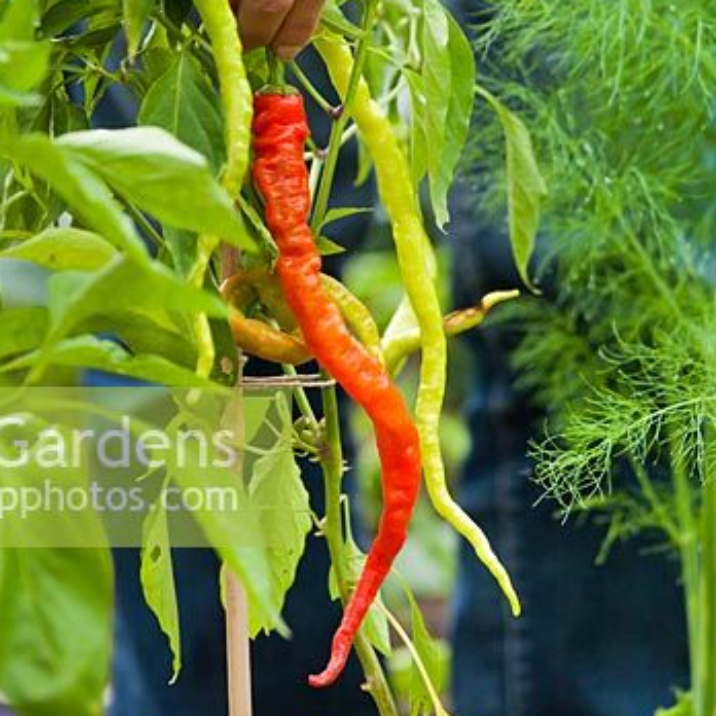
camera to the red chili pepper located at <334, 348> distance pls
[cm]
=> About 115.7 centimeters from the camera.
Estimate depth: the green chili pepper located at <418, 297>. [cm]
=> 119.8 centimeters or so.
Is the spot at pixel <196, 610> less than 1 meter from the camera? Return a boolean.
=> False
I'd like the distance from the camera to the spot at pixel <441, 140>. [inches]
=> Maybe 47.6 inches.
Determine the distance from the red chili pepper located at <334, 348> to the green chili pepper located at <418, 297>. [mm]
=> The distance is about 54 millimeters.
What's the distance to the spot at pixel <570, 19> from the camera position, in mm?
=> Its depth is about 1560 millimeters.
